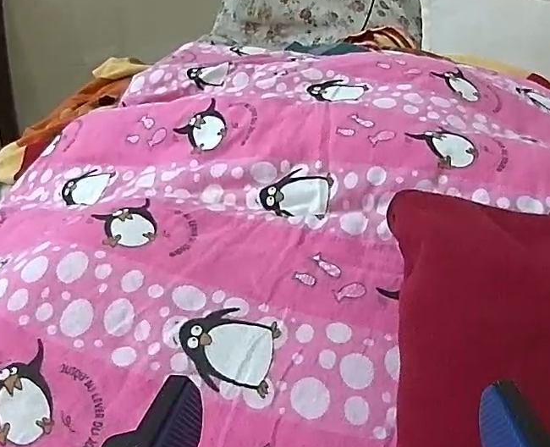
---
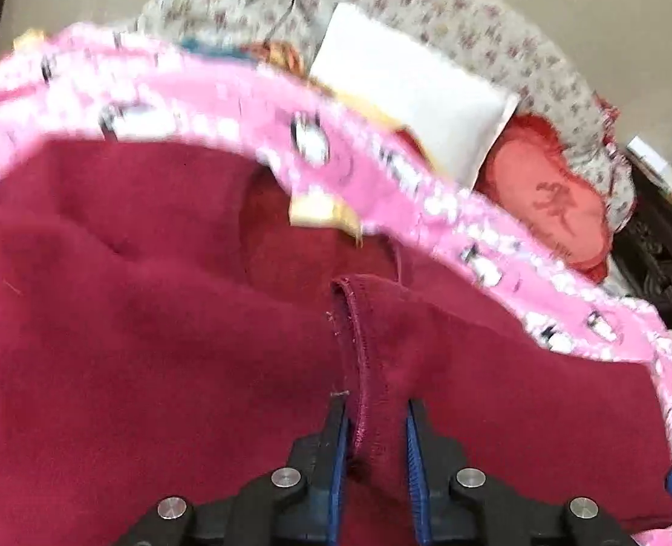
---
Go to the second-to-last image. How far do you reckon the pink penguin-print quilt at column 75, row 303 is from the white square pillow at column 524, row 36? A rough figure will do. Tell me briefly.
I get 81 cm.

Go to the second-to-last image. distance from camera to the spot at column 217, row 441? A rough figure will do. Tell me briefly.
Estimated at 22 cm.

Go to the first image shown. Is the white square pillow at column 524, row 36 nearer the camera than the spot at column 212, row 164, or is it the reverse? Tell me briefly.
The spot at column 212, row 164 is in front.

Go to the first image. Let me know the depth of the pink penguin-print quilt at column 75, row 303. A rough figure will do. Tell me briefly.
The pink penguin-print quilt at column 75, row 303 sits about 27 cm away.

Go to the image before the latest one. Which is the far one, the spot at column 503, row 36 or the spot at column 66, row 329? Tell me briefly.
The spot at column 503, row 36 is further away.

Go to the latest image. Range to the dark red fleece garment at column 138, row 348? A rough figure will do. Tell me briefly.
It's roughly 12 cm from the lens.

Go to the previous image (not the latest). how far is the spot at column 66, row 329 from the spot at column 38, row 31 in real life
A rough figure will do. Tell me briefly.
Somewhere around 159 cm.

